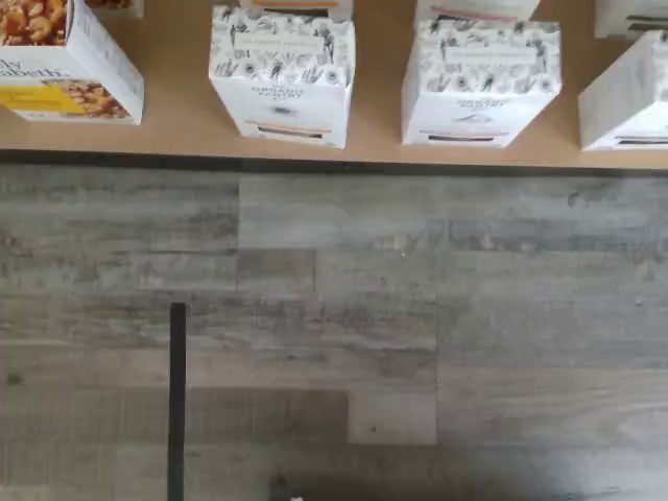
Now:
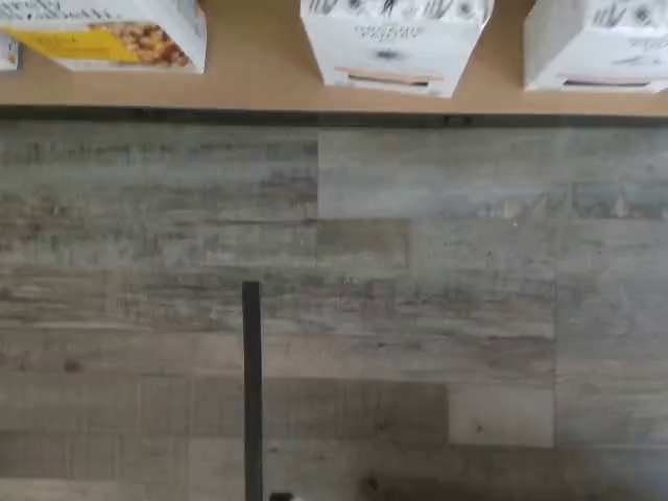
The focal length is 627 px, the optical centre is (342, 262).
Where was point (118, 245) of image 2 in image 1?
[61, 272]
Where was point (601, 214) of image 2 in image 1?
[473, 247]
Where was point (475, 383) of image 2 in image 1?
[371, 390]
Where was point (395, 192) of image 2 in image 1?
[303, 227]
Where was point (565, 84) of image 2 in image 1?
[429, 138]
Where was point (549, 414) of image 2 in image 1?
[433, 416]
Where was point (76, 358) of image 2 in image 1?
[19, 372]
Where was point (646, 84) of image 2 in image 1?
[492, 138]
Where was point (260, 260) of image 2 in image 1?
[187, 284]
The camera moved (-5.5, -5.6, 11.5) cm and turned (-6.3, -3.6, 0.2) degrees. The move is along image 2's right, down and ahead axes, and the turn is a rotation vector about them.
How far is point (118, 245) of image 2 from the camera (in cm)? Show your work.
Match in image 1: (61, 272)
Lens distortion: small
Without the rotation = (61, 272) rotated by (6.3, 3.6, -0.2) degrees = (106, 204)
Shift in y = 204 - 245 = -41 px
Pixels from centre = 204 - 262 = -58 px
Depth = (focal length · move down - pixels from centre · move ahead) / shift = (627 · (-5.6) - (-58) · 11.5) / (-41) = (-3511.2 - (-667)) / (-41) = -2844.2 / (-41) = 69.4 cm
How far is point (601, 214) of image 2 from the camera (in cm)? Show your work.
Match in image 1: (473, 247)
Lens distortion: small
Without the rotation = (473, 247) rotated by (6.3, 3.6, -0.2) degrees = (516, 176)
Shift in x = 516 - 601 = -85 px
Pixels from centre = 516 - 342 = 174 px
Depth = (focal length · move right - pixels from centre · move ahead) / shift = (627 · (-5.5) - 174 · 11.5) / (-85) = (-3448.5 - 2001) / (-85) = -5449.5 / (-85) = 64.1 cm
